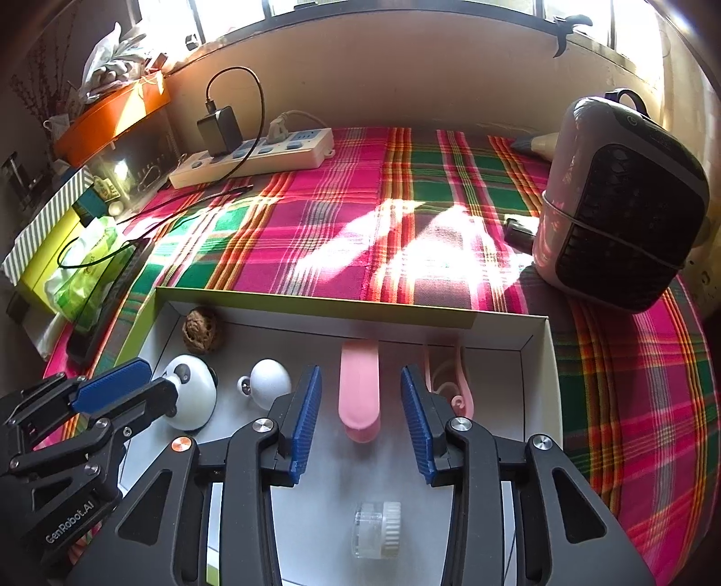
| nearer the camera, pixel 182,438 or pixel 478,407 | Pixel 182,438 |
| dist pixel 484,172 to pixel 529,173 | 6.3 cm |
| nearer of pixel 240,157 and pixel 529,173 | Pixel 529,173 |
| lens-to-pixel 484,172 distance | 25.6 cm |
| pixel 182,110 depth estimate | 36.3 cm |
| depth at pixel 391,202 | 23.0 cm |
